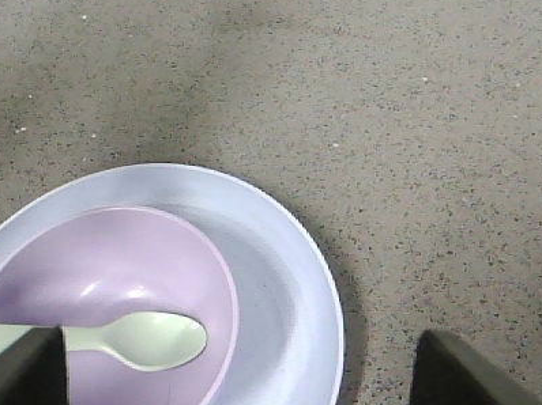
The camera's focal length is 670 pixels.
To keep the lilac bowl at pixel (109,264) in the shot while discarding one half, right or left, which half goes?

Right.

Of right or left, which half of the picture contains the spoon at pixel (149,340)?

Left.

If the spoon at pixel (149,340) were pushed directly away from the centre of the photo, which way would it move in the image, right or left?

Left.

